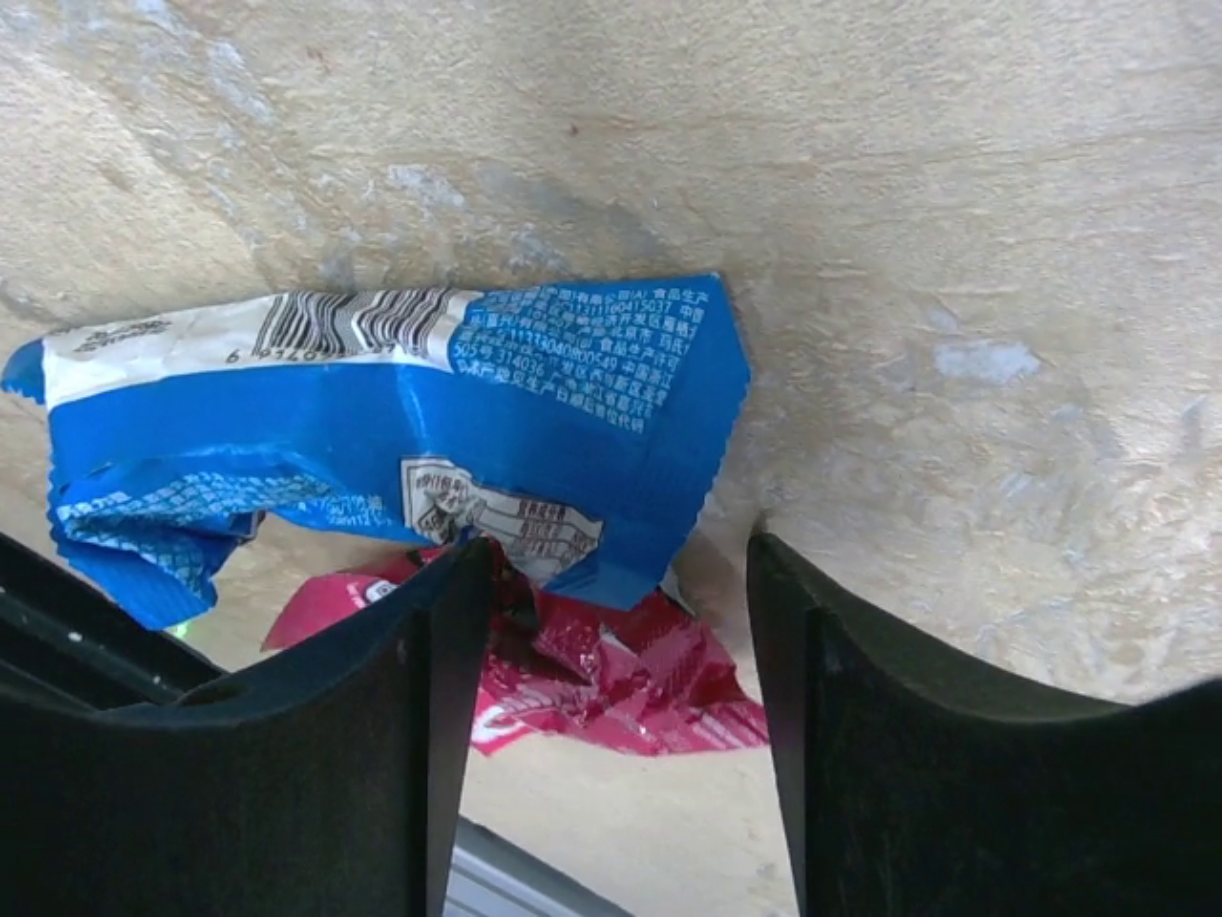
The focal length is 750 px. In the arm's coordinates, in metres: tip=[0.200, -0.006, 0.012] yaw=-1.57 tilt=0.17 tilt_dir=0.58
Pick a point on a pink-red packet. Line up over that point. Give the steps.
Pink-red packet: at (634, 682)
Going straight down, the gripper lands at: (617, 548)
Error right in the picture ~ 0.006 m
Error up in the picture ~ -0.011 m
Picture right, in the arm's axes = (cos(yaw), sin(yaw)) = (cos(-1.57), sin(-1.57)) = (0.001, -1.000)
Picture up, in the arm's axes = (-sin(yaw), cos(yaw)) = (1.000, 0.001)
Move = error right * picture right + error up * picture up = 0.006 * (0.001, -1.000) + (-0.011) * (1.000, 0.001) = (-0.011, -0.006) m
Goal = tip + move = (0.200, -0.006) + (-0.011, -0.006) = (0.189, -0.012) m
Length of the move = sqrt((-0.011)**2 + (-0.006)**2) = 0.013 m
Lined up already (within 0.02 m)? 0.013 < 0.02, so yes
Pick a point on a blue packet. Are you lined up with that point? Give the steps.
Blue packet: at (554, 419)
Going straight down, the gripper lands at: (617, 548)
Error right in the picture ~ -0.006 m
Error up in the picture ~ 0.047 m
Picture right, in the arm's axes = (cos(yaw), sin(yaw)) = (cos(-1.57), sin(-1.57)) = (0.001, -1.000)
Picture up, in the arm's axes = (-sin(yaw), cos(yaw)) = (1.000, 0.001)
Move = error right * picture right + error up * picture up = -0.006 * (0.001, -1.000) + 0.047 * (1.000, 0.001) = (0.047, 0.006) m
Goal = tip + move = (0.200, -0.006) + (0.047, 0.006) = (0.247, 0.000) m
Length of the move = sqrt(0.047**2 + 0.006**2) = 0.047 m
Lined up (within 0.02 m)? 0.047 >= 0.02, so no
